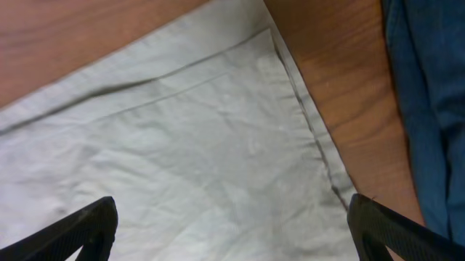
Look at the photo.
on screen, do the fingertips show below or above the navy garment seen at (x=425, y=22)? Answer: below
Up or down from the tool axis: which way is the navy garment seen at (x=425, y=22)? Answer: up
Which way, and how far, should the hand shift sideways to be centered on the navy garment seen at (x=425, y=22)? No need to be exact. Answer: right by 15 centimetres
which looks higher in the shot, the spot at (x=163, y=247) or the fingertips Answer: the fingertips
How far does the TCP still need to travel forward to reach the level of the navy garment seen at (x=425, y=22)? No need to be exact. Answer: approximately 12 centimetres
